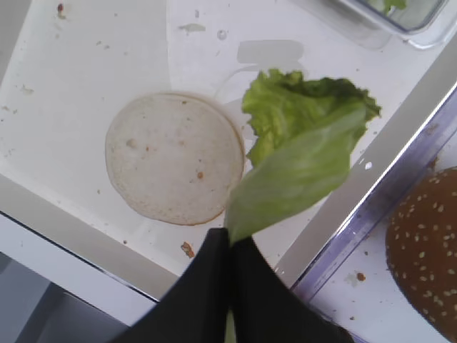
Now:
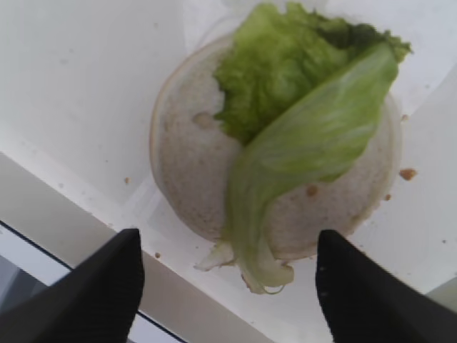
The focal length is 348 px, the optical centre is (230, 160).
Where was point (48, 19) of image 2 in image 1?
[45, 104]
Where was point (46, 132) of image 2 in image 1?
[48, 168]
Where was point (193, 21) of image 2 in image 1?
[121, 93]
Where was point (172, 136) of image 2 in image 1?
[116, 155]
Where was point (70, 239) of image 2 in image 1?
[66, 234]
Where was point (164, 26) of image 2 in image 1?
[106, 98]
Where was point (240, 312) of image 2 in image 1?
hidden
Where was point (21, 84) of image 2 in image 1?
[32, 142]
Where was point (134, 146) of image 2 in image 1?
[100, 168]
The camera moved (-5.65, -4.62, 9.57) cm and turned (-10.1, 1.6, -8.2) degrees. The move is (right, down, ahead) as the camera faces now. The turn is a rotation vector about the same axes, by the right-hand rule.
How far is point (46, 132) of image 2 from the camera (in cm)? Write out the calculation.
Same point in image 1: (48, 168)
Lens distortion: small
With the camera's turn undone = (48, 168) rotated by (10.1, -1.6, 8.2) degrees = (37, 78)
Shift in y = 78 - 132 = -54 px
Pixels from centre = 78 - 160 = -82 px
Depth = (focal length * move down - pixels from centre * move ahead) / shift = (348 * (-4.62) - (-82) * 9.57) / (-54) = (-1607.76 - (-784.74)) / (-54) = -823.02 / (-54) = 15.2 cm
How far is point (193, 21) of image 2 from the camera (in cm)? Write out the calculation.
Same point in image 1: (121, 93)
Lens distortion: small
With the camera's turn undone = (121, 93) rotated by (10.1, -1.6, 8.2) degrees = (120, 9)
Shift in x = 120 - 193 = -73 px
Pixels from centre = 120 - 230 = -110 px
Depth = (focal length * move right - pixels from centre * move ahead) / shift = (348 * (-5.65) - (-110) * 9.57) / (-73) = (-1966.2 - (-1052.7)) / (-73) = -913.5 / (-73) = 12.5 cm
